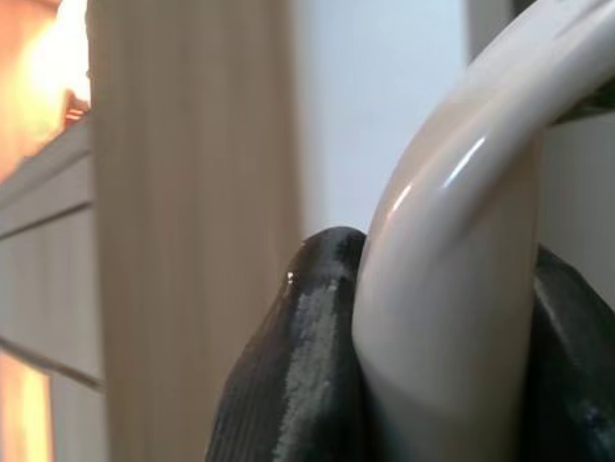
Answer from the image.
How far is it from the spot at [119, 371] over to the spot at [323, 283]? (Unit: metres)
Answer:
0.980m
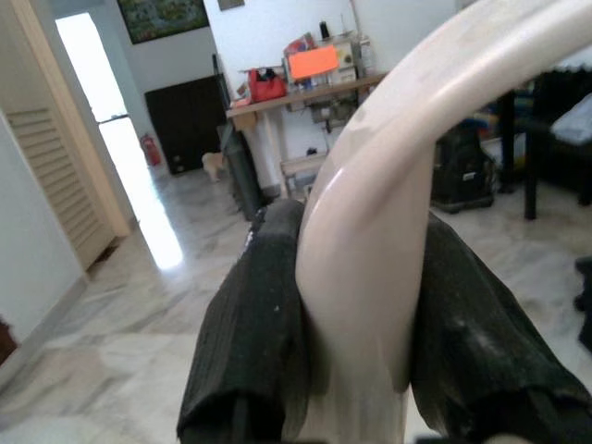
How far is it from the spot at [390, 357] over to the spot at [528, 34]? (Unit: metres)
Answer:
0.056m
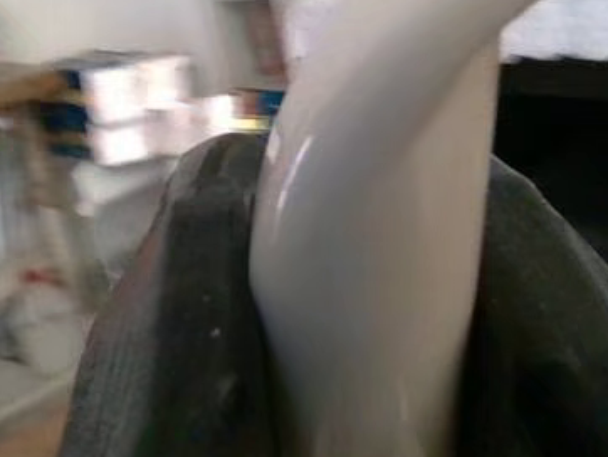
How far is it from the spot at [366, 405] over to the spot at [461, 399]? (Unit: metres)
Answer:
0.010m
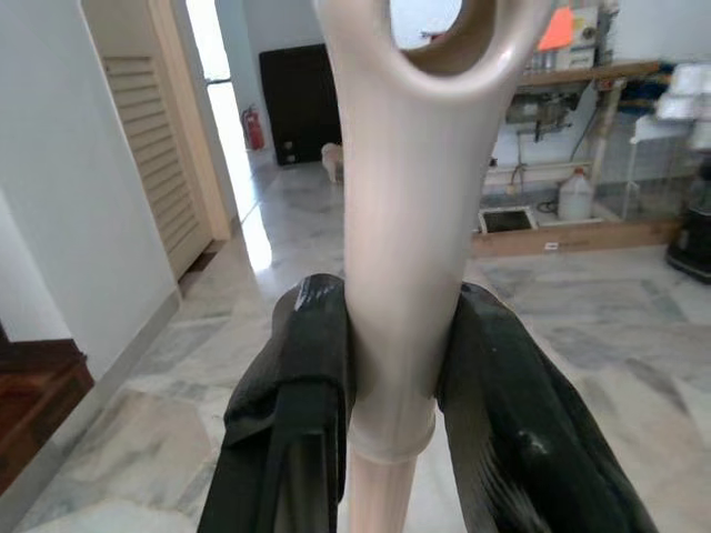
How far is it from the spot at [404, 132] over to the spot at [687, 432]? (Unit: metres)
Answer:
1.206m
